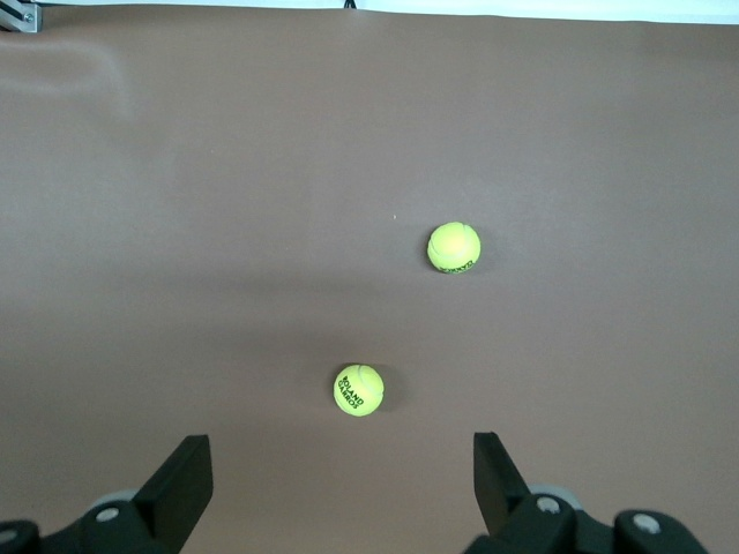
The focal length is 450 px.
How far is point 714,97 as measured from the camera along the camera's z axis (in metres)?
0.586

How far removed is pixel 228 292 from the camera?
2.126 ft

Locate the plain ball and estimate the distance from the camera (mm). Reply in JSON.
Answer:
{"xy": [453, 247], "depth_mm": 566}

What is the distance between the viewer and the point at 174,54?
2.050 feet

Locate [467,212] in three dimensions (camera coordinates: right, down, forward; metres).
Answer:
(0.132, -0.091, 0.619)

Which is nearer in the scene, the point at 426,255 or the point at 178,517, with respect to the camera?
the point at 178,517

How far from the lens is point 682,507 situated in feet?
2.068

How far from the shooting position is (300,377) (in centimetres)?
65.2

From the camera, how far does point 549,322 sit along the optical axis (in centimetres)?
62.3

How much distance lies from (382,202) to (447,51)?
22.2cm

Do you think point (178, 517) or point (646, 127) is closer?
point (178, 517)

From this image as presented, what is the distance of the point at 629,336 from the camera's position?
2.024 ft

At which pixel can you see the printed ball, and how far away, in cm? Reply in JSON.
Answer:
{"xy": [359, 389], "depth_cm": 58.9}

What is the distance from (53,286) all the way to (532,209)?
2.322ft

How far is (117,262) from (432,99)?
0.511 meters

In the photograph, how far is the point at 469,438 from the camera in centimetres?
64.3

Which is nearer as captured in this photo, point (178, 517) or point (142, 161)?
point (178, 517)

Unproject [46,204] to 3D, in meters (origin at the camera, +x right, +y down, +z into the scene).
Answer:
(-0.480, -0.109, 0.653)

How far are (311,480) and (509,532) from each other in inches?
24.91
